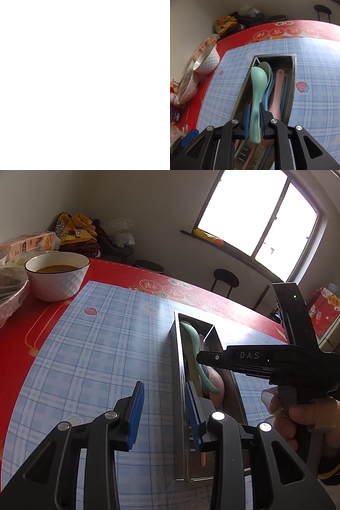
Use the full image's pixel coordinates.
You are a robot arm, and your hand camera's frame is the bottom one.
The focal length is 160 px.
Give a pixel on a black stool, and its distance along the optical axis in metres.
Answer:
[224,280], 1.254 metres

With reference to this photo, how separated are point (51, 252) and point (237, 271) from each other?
142.3 centimetres

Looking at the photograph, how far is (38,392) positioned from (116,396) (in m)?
0.100

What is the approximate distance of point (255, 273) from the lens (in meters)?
1.309

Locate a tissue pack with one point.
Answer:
[31,243]

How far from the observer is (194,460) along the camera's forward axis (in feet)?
0.492

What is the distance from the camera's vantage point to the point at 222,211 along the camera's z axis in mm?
1024

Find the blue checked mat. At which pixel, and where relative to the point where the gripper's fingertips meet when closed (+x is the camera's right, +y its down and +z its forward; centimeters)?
(102, 348), offset (-9.6, -2.6, 9.8)

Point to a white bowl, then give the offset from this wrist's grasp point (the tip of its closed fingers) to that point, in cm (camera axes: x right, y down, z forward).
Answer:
(56, 277), offset (-18.8, -14.8, 8.1)

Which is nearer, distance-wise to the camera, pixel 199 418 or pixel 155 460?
pixel 199 418

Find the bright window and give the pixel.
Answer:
[258,214]

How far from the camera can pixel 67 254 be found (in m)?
0.289

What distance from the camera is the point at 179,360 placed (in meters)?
0.213

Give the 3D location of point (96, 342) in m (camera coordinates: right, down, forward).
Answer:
(-0.113, 0.004, 0.230)

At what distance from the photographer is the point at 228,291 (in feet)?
4.496

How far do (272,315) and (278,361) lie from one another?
1580 millimetres

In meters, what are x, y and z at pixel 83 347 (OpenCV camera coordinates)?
(-0.127, 0.010, 0.215)

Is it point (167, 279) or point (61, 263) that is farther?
point (167, 279)

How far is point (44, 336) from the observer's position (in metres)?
0.195

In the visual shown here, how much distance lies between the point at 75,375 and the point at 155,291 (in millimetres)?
329

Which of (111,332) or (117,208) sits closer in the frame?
(111,332)

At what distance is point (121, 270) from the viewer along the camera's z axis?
1.590 ft
